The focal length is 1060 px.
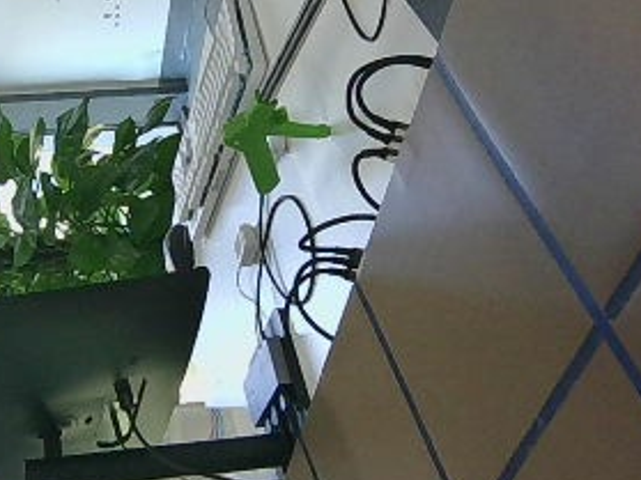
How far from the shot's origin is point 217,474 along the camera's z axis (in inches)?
50.42

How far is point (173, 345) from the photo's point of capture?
3.954 feet

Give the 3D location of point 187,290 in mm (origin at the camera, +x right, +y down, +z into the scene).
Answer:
(-143, 54, 1135)

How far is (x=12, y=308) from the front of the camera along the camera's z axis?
1.04m

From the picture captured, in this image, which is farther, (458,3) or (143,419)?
(143,419)

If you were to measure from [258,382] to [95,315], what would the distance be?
32.7 centimetres

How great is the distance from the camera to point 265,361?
1343 millimetres

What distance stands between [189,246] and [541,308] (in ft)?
3.45

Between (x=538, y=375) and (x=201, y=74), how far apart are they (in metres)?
0.90

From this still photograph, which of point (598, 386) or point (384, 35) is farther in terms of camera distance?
point (384, 35)

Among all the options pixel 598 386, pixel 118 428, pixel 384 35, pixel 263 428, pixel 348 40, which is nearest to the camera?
pixel 598 386

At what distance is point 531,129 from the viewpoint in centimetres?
65.8

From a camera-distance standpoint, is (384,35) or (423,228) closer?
(423,228)

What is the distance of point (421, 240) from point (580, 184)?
0.20 meters

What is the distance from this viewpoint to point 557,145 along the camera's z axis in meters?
0.63

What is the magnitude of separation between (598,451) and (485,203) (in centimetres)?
17.3

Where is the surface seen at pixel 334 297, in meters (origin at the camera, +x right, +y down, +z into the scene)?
(0.013, 0.058, 1.087)

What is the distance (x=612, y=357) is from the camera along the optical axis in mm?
612

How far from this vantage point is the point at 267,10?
4.161 ft

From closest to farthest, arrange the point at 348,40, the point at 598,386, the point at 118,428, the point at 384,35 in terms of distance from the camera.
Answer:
the point at 598,386 → the point at 384,35 → the point at 348,40 → the point at 118,428

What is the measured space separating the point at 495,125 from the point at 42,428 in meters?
0.75

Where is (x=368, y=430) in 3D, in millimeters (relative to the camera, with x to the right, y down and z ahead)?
(40, 164, 940)

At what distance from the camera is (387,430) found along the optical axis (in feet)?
2.96
